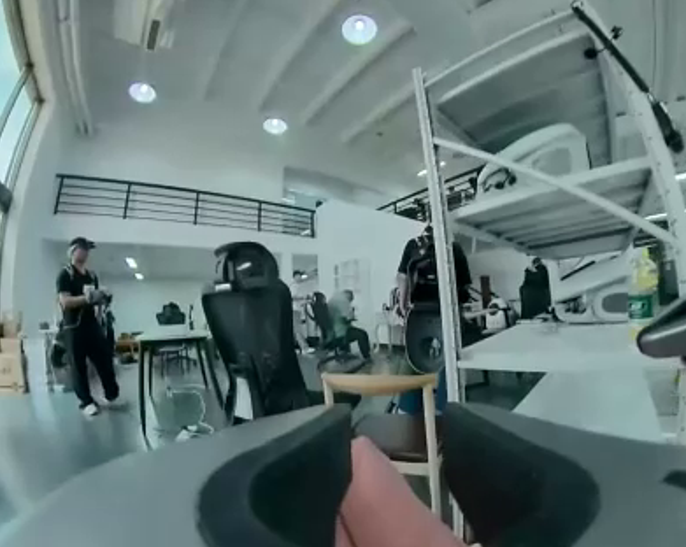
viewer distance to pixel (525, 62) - 0.54 m.
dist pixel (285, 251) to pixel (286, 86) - 4.06 m.
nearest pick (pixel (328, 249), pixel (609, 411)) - Pixel (609, 411).
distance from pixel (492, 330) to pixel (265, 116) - 7.31 m.
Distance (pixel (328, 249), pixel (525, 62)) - 5.80 m.
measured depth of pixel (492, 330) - 2.87 m.
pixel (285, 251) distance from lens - 6.65 m.
